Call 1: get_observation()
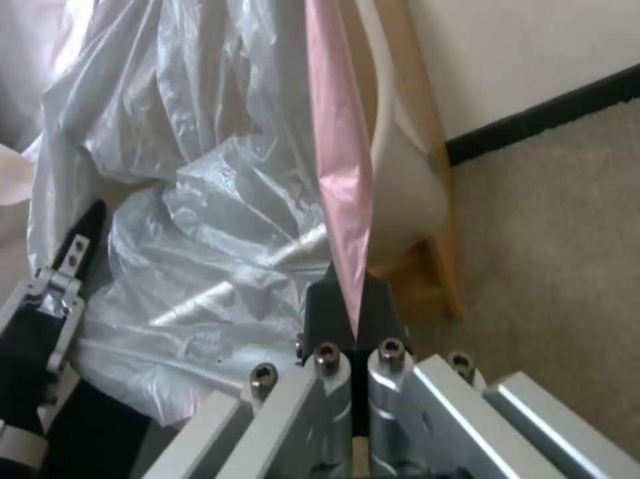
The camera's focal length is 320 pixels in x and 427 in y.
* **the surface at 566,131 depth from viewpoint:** 677 mm
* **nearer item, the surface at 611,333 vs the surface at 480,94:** the surface at 611,333
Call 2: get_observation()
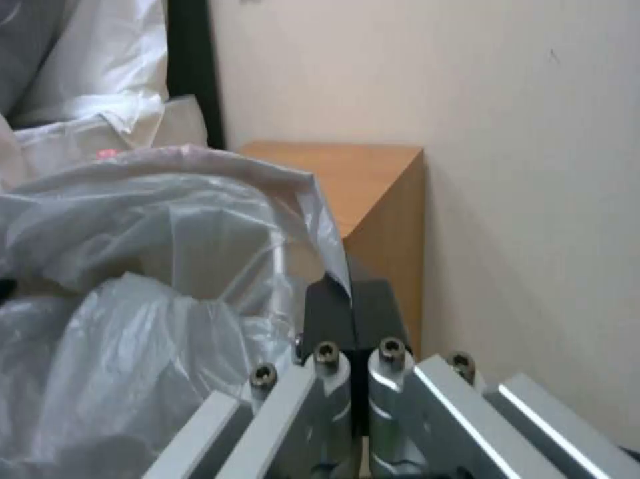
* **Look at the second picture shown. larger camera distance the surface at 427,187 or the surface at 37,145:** the surface at 427,187
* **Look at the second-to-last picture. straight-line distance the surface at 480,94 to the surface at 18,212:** 793 mm
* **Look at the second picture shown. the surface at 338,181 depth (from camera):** 466 mm
